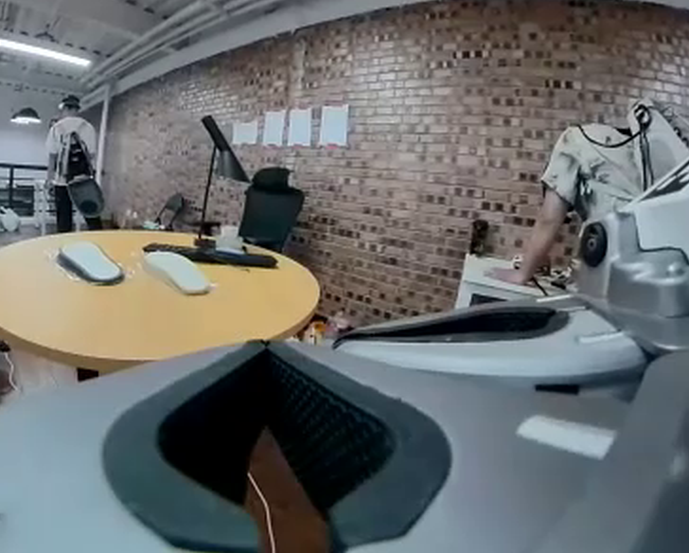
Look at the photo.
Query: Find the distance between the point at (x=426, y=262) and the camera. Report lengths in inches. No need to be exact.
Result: It's roughly 74in from the lens.
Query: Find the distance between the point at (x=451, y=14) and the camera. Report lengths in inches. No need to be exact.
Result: It's roughly 56in from the lens.
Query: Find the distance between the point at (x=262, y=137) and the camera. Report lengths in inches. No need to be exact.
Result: It's roughly 86in from the lens.
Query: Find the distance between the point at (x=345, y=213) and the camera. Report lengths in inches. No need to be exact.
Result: It's roughly 80in from the lens.
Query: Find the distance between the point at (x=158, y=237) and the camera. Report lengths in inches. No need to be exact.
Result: It's roughly 40in from the lens.
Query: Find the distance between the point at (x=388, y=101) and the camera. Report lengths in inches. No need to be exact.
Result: It's roughly 68in from the lens.
